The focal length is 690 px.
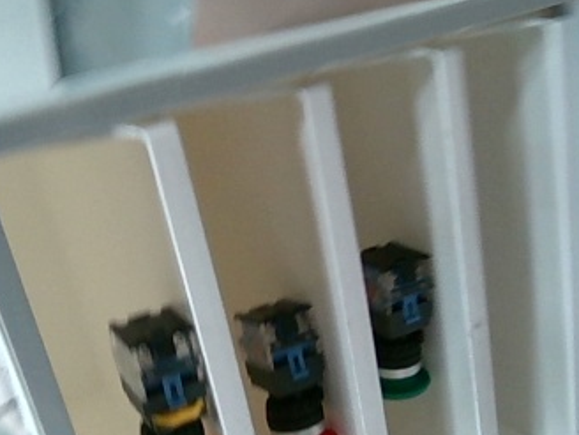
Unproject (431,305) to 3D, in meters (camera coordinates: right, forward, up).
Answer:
(0.073, 0.360, -0.046)

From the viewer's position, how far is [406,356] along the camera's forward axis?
0.368 m

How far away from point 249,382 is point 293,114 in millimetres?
149

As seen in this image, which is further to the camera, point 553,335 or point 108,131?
point 553,335

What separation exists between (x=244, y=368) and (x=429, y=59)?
0.576 ft

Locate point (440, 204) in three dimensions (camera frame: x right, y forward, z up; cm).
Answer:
(7.1, 33.1, 0.6)

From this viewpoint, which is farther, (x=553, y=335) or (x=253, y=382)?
(x=553, y=335)

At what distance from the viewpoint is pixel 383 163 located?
363 mm

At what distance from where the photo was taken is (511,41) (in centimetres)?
34.5

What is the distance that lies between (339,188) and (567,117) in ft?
0.431

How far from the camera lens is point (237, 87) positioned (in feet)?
0.797

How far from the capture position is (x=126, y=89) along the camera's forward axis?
22.2 centimetres

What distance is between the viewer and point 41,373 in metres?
0.222

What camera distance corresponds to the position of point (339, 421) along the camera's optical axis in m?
0.333

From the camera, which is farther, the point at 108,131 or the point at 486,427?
the point at 486,427

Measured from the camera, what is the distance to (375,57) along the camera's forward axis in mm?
274

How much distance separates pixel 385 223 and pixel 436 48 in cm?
11.0

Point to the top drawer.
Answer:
[85, 269]

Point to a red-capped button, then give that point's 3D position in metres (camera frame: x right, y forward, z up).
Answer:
(292, 388), at (0.001, 0.338, -0.085)
